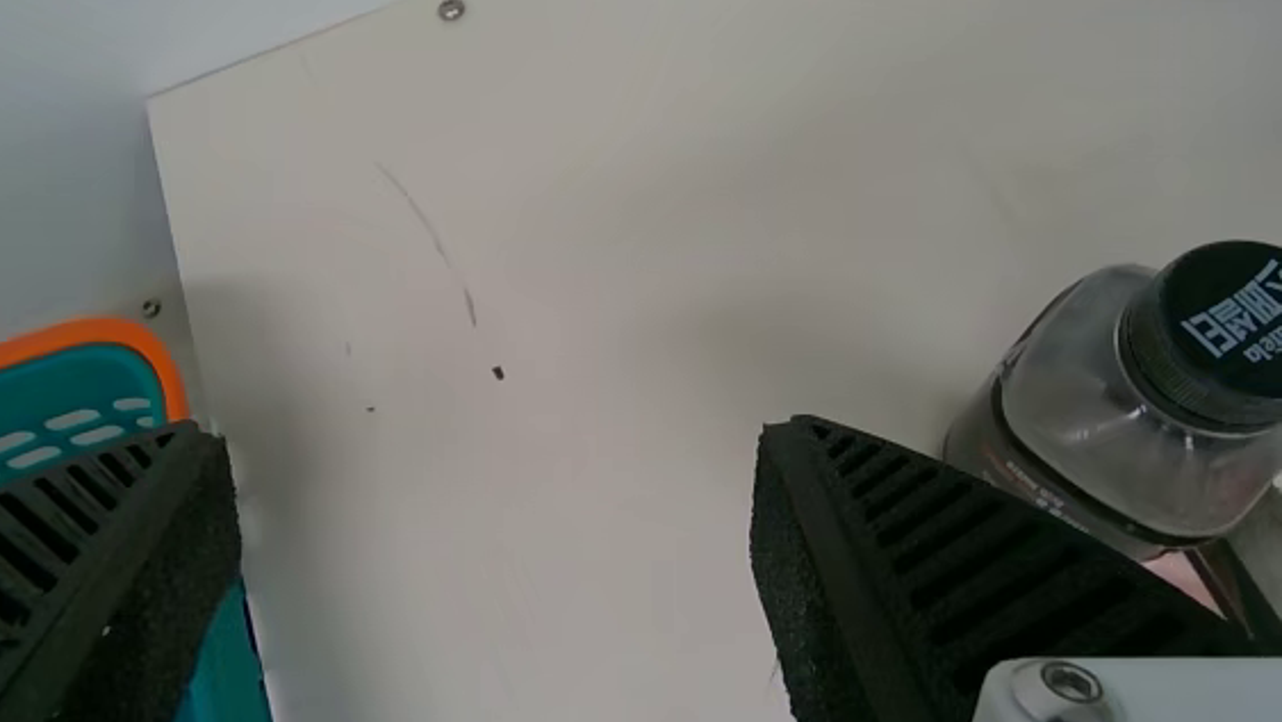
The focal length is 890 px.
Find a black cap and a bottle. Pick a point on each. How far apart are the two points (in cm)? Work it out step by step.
Black cap: at (1203, 326), depth ≈ 18.7 cm
Bottle: at (1128, 413), depth ≈ 20.4 cm
Offset in the image plane ≈ 2.0 cm
Depth offset = 20.4 - 18.7 = 1.7 cm
Total distance = √(offset in the image plane² + depth offset²) = √(2.0² + 1.7²) = 2.6 cm
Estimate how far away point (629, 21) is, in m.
0.447
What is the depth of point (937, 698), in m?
0.074
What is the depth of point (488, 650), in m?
0.344
